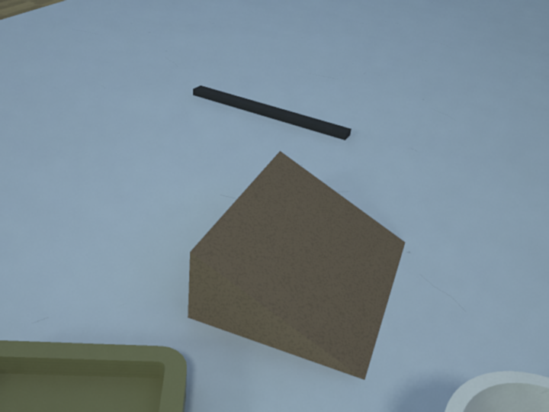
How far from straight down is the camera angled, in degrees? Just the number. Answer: 59
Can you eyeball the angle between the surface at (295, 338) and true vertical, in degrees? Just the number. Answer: 0
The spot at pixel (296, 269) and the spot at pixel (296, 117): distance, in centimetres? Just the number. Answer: 19.6
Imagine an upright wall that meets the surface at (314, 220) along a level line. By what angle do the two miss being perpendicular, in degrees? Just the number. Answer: 24
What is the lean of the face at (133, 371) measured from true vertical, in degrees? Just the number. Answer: 0
